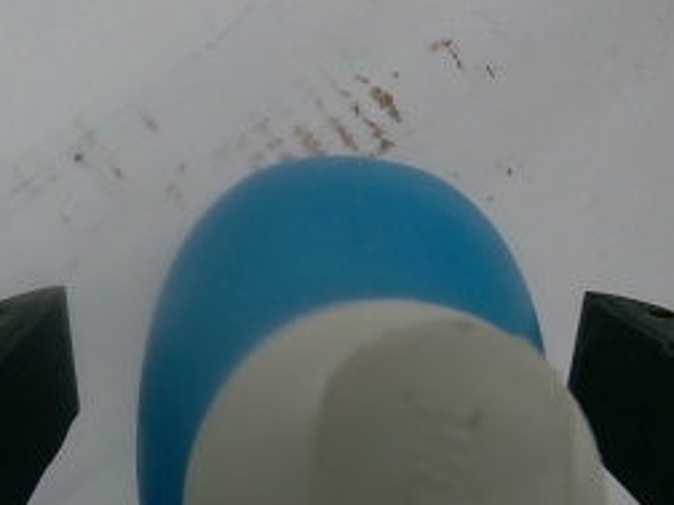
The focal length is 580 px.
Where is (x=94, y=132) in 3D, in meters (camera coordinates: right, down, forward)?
(-0.097, -0.048, 0.224)

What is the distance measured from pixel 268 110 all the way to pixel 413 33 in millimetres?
66

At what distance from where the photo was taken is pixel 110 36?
227 millimetres

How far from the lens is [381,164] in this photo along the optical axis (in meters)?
0.234

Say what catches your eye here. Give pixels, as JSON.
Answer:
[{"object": "upright blue bottle", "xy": [335, 356]}]

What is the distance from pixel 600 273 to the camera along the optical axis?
0.248 meters

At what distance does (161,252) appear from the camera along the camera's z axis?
0.225 m

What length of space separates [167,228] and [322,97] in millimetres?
81

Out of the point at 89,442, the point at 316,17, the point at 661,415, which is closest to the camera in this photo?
the point at 661,415

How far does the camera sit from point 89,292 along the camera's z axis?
22.0 cm

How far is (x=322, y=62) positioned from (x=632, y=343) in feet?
0.591

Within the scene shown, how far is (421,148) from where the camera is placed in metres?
0.241

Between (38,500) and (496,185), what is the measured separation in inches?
8.75

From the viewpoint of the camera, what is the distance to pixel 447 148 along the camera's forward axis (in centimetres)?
24.2

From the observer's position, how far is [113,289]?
0.221m

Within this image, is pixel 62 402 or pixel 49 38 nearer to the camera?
pixel 62 402

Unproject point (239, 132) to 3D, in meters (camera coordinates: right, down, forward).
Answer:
(-0.040, -0.048, 0.231)

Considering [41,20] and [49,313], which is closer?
[49,313]
